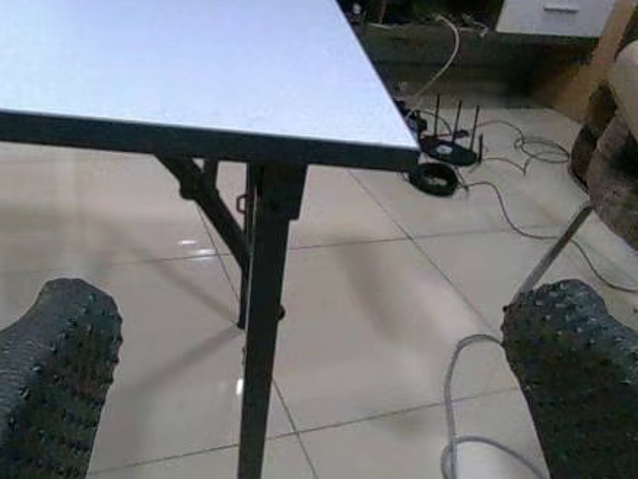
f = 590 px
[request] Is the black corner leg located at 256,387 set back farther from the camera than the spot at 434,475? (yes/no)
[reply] no
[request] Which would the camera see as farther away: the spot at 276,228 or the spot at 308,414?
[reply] The spot at 308,414 is farther.
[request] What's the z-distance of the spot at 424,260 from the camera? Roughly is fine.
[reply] I'd estimate 1.42 m.
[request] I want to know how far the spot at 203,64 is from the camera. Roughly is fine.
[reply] Its depth is about 0.44 m.
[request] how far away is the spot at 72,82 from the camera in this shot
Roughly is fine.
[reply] About 0.37 m.
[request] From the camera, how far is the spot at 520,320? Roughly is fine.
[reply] Depth: 0.10 m.
